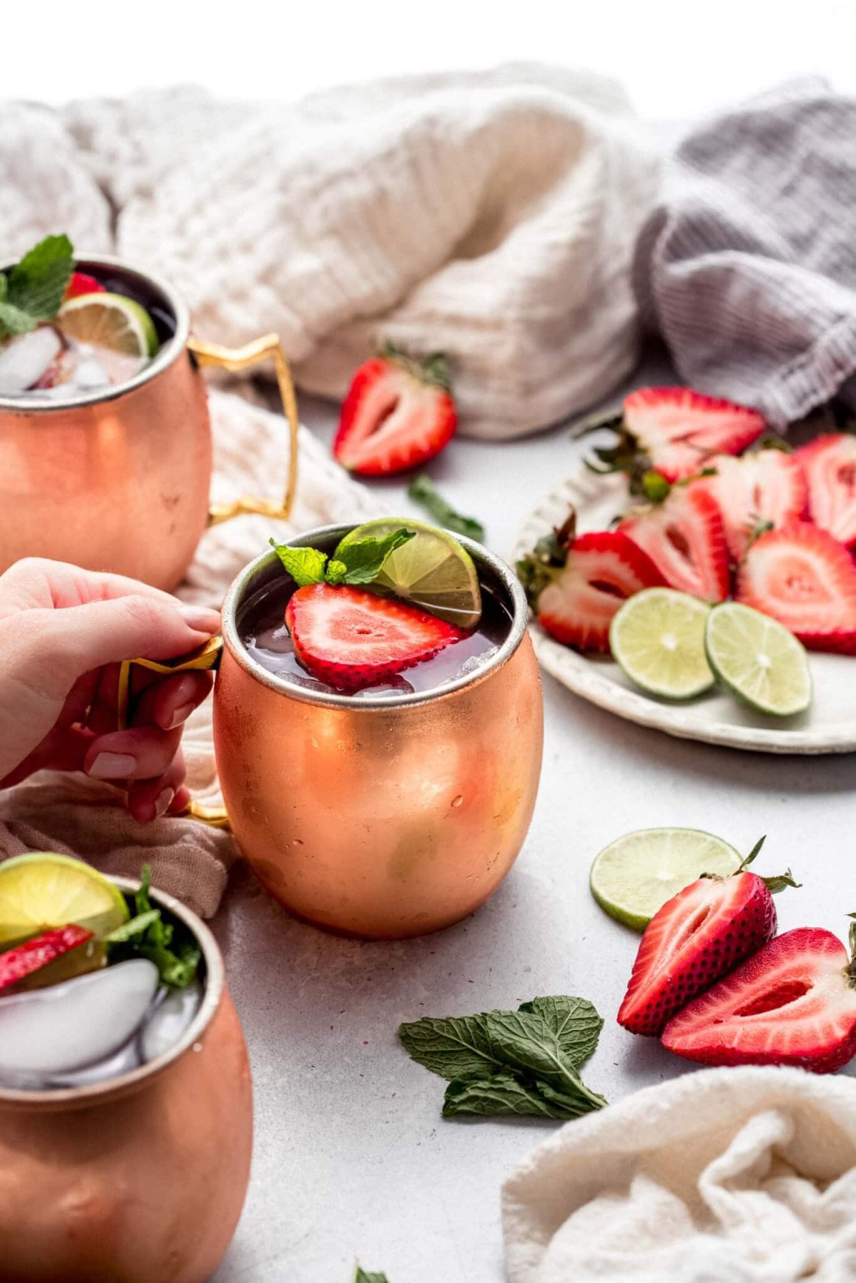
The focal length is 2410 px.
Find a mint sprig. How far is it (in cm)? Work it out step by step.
Pixel: (511, 1059)
Edges: (411, 1056), (585, 1059)
Size in the image = √((585 - 411)² + (1059 - 1056)²) = 174 px
True size ≈ 4.7 cm
Depth = focal length · true size / size in the image = 2410 · 4.7 / 174 = 65.1 cm
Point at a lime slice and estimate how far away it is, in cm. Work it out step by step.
Pixel: (655, 870)
Edges: (592, 893), (727, 843)
Size in the image = √((727 - 592)² + (893 - 843)²) = 144 px
True size ≈ 4.2 cm
Depth = focal length · true size / size in the image = 2410 · 4.2 / 144 = 70.3 cm
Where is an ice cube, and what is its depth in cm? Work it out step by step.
Pixel: (170, 1022)
Edges: (143, 1057), (199, 984)
Size in the image = √((199 - 143)² + (1057 - 984)²) = 92 px
True size ≈ 2.1 cm
Depth = focal length · true size / size in the image = 2410 · 2.1 / 92 = 55.0 cm
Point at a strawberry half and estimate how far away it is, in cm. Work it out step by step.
Pixel: (699, 943)
Edges: (619, 1023), (788, 871)
Size in the image = √((788 - 619)² + (1023 - 871)²) = 227 px
True size ≈ 6.1 cm
Depth = focal length · true size / size in the image = 2410 · 6.1 / 227 = 64.8 cm
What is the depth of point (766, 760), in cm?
77.3
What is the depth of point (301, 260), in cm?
93.9
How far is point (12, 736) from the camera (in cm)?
65.5
